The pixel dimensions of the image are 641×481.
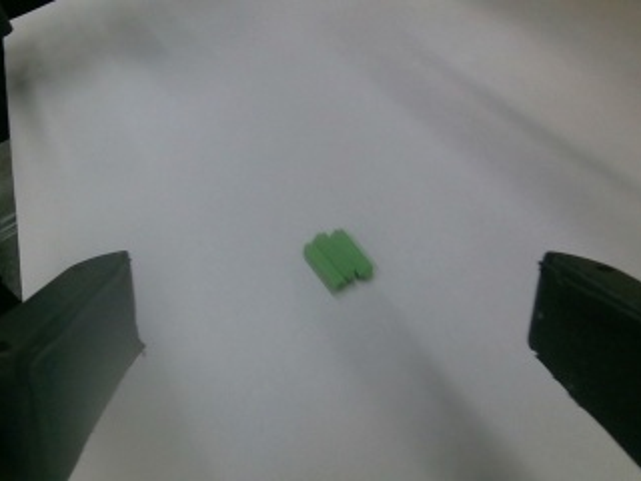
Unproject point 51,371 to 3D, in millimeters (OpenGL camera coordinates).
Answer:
(-39, -19, -61)

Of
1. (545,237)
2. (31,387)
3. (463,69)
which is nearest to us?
(31,387)

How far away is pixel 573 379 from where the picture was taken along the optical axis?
8.5 cm

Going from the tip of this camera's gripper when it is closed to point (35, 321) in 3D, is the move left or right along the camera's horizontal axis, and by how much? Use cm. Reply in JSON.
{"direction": "left", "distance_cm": 4.4}

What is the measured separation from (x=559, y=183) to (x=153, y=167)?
20.1 cm

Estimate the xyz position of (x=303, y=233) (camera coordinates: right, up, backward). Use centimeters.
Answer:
(-0.8, 0.3, -19.6)

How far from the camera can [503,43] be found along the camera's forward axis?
9.54 inches

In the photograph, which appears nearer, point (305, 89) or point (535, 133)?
point (535, 133)

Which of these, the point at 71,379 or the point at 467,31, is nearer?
the point at 71,379

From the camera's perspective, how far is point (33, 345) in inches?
2.28

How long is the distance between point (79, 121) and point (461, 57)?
0.241 metres

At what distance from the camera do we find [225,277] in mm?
190

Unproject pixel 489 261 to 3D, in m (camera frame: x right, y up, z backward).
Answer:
(0.065, -0.008, -0.173)

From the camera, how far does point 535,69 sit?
22.6 cm

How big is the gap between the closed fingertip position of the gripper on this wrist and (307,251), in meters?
0.077

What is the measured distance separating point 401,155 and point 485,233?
0.185 ft

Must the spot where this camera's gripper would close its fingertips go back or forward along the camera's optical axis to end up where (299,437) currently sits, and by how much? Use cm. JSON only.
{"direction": "forward", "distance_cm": 3.6}

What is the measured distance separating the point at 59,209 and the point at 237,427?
0.541 ft

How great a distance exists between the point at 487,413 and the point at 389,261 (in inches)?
2.57

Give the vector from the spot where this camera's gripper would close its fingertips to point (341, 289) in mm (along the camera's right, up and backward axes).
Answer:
(7, -13, -65)

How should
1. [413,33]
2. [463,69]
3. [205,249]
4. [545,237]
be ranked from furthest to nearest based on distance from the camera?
[413,33] > [463,69] > [205,249] > [545,237]

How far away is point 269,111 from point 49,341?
208mm

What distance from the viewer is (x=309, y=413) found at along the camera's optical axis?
153 millimetres

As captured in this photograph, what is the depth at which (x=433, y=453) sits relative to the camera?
140mm

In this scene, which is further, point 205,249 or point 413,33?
point 413,33

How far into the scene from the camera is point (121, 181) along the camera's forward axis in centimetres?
23.8

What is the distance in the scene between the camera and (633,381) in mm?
72
